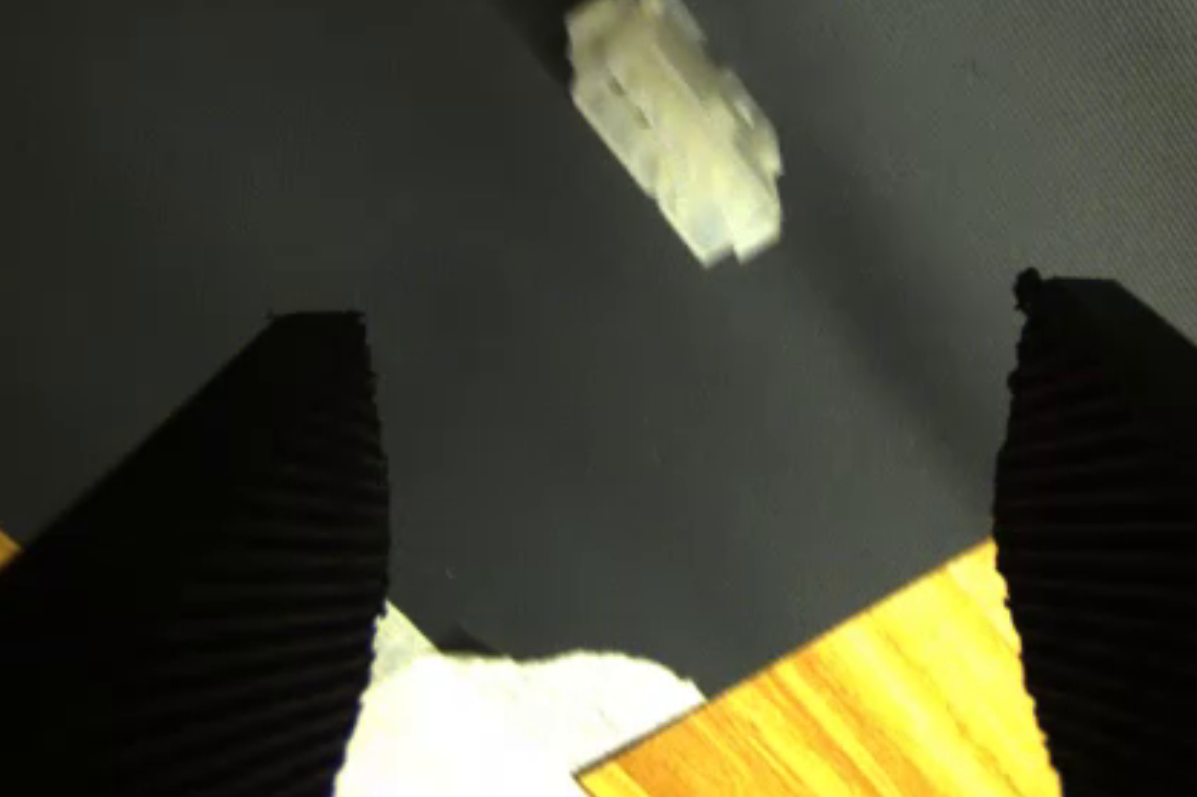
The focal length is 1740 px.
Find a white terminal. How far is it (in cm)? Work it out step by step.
Position in the image: (671, 110)
Edges: (590, 0), (767, 242)
Size in the image = √((767 - 590)² + (242 - 0)²) = 300 px
Actual size ≈ 3.3 cm
Depth = focal length · actual size / size in the image = 1740 · 3.3 / 300 = 19.1 cm
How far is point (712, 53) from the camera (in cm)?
19.3
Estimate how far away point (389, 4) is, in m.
0.19
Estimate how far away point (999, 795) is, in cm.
24.2
